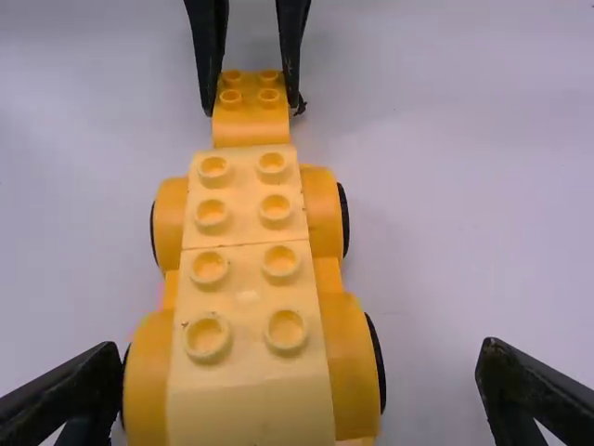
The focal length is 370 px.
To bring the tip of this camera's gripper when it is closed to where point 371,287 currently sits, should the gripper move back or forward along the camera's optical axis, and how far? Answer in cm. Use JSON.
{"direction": "forward", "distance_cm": 3.0}

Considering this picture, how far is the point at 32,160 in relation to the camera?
6.51 inches

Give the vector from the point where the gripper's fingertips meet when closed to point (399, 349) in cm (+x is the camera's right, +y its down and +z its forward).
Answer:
(3.1, 0.3, 1.7)

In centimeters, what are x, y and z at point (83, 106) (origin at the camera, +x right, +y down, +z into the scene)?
(-11.3, -6.4, 19.0)

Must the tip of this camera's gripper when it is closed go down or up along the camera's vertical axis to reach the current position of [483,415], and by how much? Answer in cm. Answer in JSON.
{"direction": "down", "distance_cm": 1.8}

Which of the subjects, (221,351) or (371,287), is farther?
(371,287)

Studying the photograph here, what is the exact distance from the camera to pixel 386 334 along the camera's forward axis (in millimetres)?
115

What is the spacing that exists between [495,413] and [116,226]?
0.453 feet

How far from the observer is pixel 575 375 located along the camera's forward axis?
10.7 centimetres

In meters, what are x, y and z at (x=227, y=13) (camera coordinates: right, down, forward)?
(-0.031, -0.094, 0.159)

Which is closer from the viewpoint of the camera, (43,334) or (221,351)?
(221,351)

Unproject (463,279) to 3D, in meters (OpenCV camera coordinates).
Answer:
(0.058, 0.018, 0.126)

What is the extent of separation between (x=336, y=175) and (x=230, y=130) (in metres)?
0.048

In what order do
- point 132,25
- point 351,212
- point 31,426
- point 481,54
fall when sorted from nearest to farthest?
1. point 31,426
2. point 351,212
3. point 481,54
4. point 132,25

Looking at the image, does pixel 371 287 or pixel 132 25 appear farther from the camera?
pixel 132 25

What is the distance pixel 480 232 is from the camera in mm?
138

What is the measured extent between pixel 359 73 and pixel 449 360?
16.0 centimetres

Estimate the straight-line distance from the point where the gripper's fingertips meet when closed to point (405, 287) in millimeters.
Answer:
49

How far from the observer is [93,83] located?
204 millimetres

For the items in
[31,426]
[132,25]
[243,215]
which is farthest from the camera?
[132,25]

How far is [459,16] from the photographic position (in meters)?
0.250

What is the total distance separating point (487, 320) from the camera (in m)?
0.118

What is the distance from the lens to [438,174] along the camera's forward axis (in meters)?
0.157

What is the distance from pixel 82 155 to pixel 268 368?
0.485 feet

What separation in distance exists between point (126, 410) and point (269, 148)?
0.074 meters

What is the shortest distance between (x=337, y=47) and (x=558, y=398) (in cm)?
21.4

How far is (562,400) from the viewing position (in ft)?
0.212
